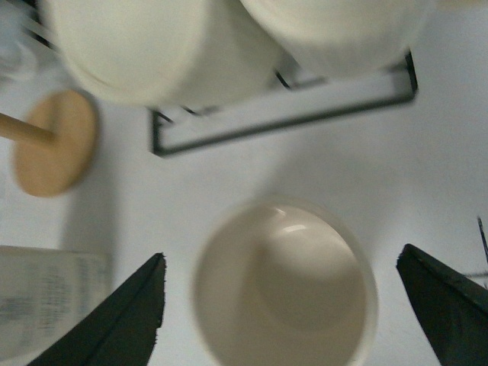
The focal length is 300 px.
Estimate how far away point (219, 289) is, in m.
0.168
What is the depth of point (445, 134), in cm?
20.1
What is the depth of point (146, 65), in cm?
10.7
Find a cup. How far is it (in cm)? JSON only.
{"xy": [285, 296], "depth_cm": 21.2}
